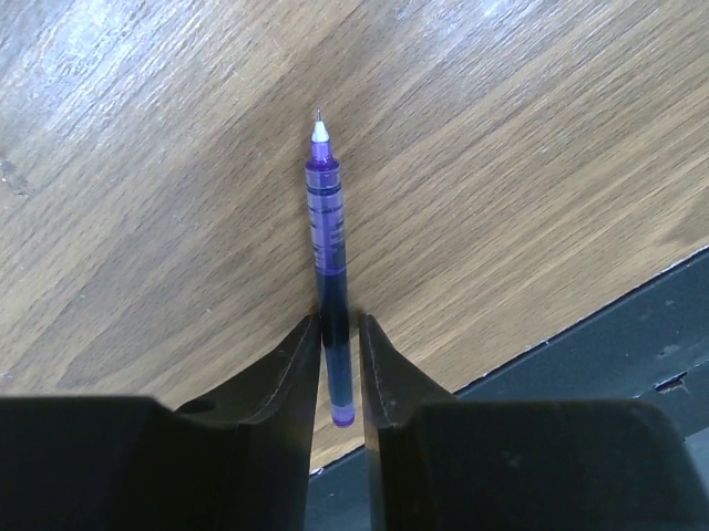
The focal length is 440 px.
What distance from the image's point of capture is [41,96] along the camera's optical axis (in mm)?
99

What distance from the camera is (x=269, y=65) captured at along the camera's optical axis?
10.2cm

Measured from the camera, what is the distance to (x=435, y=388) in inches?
3.36

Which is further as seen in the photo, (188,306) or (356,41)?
(188,306)

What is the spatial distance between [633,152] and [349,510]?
0.697 feet

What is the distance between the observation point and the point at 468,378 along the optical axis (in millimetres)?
181

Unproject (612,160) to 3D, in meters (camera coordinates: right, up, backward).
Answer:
(0.078, 0.034, -0.131)

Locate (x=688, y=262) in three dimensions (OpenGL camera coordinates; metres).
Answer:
(0.125, 0.003, -0.161)

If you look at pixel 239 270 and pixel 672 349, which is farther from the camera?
pixel 672 349

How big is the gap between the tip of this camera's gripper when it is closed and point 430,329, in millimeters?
35

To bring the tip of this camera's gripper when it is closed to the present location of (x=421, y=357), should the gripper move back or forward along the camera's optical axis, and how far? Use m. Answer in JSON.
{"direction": "forward", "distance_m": 0.020}

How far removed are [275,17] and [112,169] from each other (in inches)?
2.21

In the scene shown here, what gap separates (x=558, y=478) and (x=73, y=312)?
0.146 m

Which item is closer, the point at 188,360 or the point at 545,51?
the point at 545,51

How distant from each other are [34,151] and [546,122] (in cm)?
13.4

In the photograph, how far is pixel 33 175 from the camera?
10.9 centimetres

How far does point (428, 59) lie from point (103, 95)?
78mm

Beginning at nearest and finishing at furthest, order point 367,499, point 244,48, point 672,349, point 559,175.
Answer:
point 244,48
point 559,175
point 672,349
point 367,499

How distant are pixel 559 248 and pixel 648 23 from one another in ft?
0.221

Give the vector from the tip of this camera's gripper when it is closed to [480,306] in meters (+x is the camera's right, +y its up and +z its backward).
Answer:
(0.051, 0.006, -0.009)

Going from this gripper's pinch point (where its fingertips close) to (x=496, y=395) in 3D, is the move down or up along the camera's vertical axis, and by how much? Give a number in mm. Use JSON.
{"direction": "down", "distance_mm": 36}

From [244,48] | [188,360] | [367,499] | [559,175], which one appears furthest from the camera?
[367,499]

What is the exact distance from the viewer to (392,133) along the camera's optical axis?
11.6 cm

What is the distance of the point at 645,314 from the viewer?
17.4cm

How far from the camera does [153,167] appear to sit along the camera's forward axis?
0.368 ft

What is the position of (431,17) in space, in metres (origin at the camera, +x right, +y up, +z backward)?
(0.017, 0.060, -0.102)

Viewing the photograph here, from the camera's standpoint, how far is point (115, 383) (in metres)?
0.153
